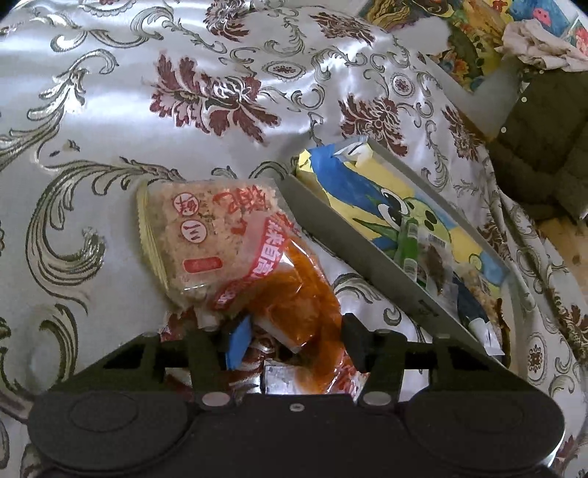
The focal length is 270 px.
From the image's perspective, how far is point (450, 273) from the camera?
25.9 centimetres

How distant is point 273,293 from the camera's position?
0.15m

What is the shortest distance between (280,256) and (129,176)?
4.18 inches

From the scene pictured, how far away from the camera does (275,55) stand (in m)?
0.37

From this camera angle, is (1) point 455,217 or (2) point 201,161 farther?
(1) point 455,217

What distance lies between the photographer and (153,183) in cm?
14.3

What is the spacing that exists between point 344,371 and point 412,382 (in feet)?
0.27

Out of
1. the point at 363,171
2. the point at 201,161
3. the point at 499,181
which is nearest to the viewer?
the point at 201,161

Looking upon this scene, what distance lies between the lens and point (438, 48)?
0.69 metres

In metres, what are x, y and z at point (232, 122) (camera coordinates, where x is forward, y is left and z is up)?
(0.237, 0.063, 0.126)

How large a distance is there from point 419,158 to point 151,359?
536 millimetres

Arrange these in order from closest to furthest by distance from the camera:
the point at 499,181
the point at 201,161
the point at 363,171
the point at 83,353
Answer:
the point at 83,353, the point at 201,161, the point at 363,171, the point at 499,181

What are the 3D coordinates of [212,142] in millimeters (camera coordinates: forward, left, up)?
(217, 74, 96)

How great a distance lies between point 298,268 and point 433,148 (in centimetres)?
49.3

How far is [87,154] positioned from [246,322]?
0.466 ft

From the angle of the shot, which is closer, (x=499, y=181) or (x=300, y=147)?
(x=300, y=147)

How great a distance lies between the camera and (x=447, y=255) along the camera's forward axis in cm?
29.5

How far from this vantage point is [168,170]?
171 mm

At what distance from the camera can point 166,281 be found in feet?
0.41

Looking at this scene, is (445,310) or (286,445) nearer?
(286,445)

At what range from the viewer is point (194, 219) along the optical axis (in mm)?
144

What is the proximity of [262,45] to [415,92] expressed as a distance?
343 millimetres

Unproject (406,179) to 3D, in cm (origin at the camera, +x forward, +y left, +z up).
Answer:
(40.2, -17.3, 11.7)
